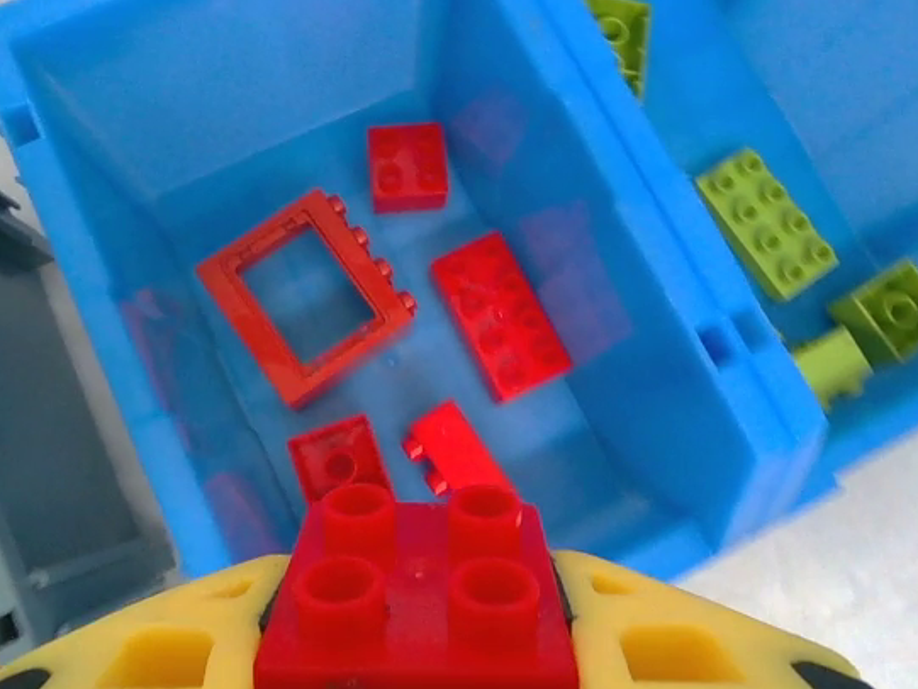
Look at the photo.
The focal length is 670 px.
**Question:** In a photo editor, should I drag the red oblong brick at (501,314) right or left to bring it horizontally closer to the red frame brick at (311,292)?
**Answer:** left

**Question:** Pulled directly away from the camera, would the red frame brick at (311,292) lead the way ahead of the held red brick at (418,611)?
**Answer:** yes

**Question:** To keep a tool well away from the red oblong brick at (501,314), on which side of the red frame brick at (311,292) should it wait, right or left in the image?
**Answer:** left

**Question:** If objects in the photo were listed from top to bottom, which of the held red brick at (418,611) or the red frame brick at (311,292) would come later?
**Answer:** the held red brick

